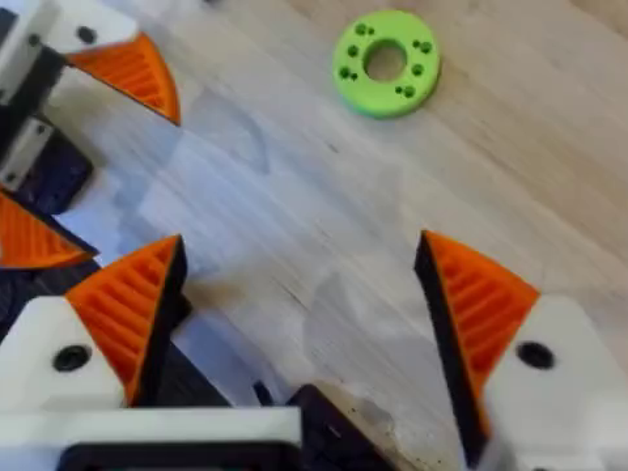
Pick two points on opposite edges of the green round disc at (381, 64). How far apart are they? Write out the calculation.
Actual size ≈ 8.8 cm
Endpoints: (332, 64), (438, 64)
Size in pixels = 438 − 332 = 106 px
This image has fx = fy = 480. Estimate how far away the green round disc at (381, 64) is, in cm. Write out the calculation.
Depth = focal length × actual size ÷ size in pixels = 480 × 8.8 ÷ 106 = 39.8 cm
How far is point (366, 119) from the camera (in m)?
0.42
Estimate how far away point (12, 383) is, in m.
0.11
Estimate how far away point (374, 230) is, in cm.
42.0
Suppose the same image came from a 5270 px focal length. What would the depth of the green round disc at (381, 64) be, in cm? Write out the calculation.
Depth = focal length × actual size ÷ size in pixels = 5270 × 8.8 ÷ 106 = 437.5 cm
